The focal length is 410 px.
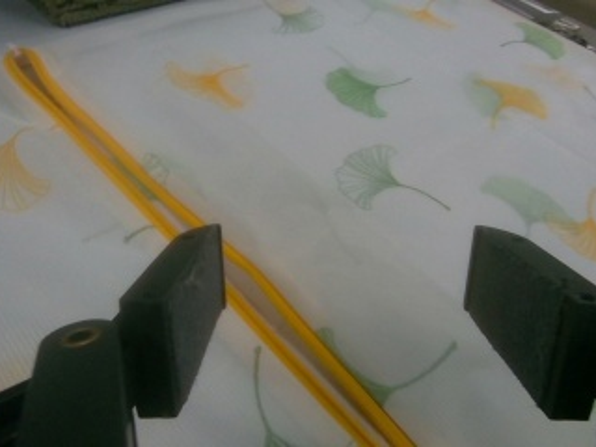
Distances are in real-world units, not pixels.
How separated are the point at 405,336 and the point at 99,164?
0.529ft

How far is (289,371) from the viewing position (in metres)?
0.15

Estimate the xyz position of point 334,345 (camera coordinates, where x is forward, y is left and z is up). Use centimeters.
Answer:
(15.6, -1.4, -4.7)

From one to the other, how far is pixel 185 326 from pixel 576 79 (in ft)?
1.24

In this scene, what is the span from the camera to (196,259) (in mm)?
83

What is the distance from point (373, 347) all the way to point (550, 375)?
0.09 metres

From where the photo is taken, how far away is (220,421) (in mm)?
136

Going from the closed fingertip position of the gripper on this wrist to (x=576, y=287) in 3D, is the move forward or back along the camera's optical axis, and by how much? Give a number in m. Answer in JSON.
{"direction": "back", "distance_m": 0.042}

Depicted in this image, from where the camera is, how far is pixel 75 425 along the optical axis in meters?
0.05

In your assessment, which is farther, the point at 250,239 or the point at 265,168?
the point at 265,168

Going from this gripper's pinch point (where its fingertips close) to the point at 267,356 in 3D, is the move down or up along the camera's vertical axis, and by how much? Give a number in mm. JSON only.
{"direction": "down", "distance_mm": 43}

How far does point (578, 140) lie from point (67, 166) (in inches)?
12.22

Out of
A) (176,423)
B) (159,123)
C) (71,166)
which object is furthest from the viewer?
(159,123)

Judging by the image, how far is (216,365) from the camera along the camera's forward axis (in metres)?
0.15

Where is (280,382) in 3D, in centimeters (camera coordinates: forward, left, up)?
(14.6, 0.6, -5.7)

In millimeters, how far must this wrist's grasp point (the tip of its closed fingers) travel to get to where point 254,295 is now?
65

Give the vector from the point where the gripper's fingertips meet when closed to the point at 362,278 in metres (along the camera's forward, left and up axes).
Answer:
(0.065, -0.016, -0.018)

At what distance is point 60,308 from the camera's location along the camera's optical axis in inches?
6.05

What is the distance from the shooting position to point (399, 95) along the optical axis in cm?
27.1

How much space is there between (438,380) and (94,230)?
0.504 ft

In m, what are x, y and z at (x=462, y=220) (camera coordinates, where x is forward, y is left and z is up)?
(0.208, -0.086, 0.001)

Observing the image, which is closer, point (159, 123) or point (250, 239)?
point (250, 239)

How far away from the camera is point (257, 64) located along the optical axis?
0.893 feet

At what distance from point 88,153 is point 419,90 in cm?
21.2

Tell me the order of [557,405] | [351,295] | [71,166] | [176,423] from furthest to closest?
[71,166] > [351,295] > [176,423] > [557,405]

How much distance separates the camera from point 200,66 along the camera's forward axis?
0.859ft

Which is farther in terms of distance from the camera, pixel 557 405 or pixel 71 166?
pixel 71 166
